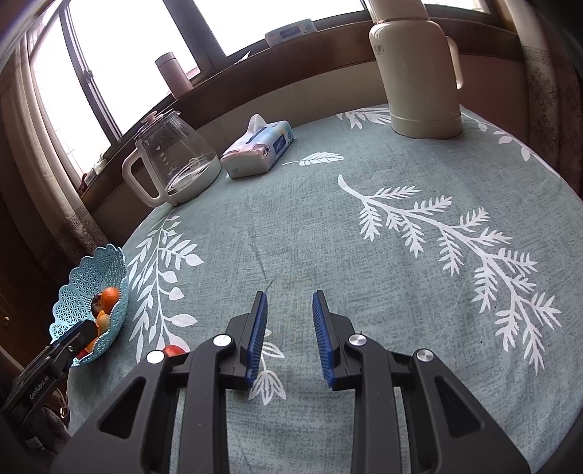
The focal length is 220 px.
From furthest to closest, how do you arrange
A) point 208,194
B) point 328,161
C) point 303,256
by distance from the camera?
point 208,194, point 328,161, point 303,256

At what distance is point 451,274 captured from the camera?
0.411ft

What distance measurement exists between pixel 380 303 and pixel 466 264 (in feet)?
0.237

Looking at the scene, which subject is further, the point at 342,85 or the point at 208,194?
the point at 342,85

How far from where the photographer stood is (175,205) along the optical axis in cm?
45.2

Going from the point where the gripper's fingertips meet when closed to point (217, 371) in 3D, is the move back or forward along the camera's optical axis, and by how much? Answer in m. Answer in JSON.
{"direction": "back", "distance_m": 0.064}

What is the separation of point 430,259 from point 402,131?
0.801 ft

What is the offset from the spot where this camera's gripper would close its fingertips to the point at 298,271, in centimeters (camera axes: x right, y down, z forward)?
(0.7, -1.1, 5.9)

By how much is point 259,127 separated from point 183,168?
18.1cm

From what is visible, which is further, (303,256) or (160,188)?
(160,188)

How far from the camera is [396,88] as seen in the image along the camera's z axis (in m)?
0.244

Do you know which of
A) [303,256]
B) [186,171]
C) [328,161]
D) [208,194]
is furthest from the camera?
[186,171]

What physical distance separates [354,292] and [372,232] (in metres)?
0.059

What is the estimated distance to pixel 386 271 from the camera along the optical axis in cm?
15.2

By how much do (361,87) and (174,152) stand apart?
1.531 feet

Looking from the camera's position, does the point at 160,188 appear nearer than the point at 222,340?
No

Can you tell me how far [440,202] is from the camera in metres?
0.173

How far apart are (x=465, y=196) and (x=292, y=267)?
0.180 meters

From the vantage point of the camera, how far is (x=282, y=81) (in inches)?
18.15

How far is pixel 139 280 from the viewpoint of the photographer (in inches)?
11.45

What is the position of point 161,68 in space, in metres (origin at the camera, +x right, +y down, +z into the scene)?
(-0.373, -0.501, 0.424)

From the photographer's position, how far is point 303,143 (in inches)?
15.55

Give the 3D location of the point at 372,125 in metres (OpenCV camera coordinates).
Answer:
(0.149, -0.207, 0.347)

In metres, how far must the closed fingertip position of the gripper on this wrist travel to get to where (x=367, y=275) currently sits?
0.065

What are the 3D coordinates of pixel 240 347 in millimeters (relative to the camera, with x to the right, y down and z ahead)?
(-19, 41, 79)

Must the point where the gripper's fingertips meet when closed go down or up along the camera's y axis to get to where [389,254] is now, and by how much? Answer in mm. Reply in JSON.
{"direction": "up", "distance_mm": 26}

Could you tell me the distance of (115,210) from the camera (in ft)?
2.504
